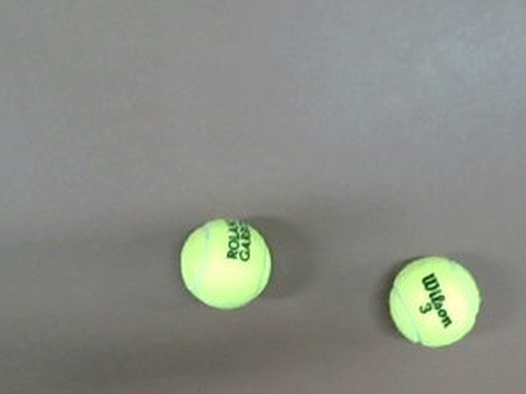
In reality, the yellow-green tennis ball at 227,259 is 6.4 cm wide.
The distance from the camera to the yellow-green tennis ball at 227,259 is 48.8 cm.
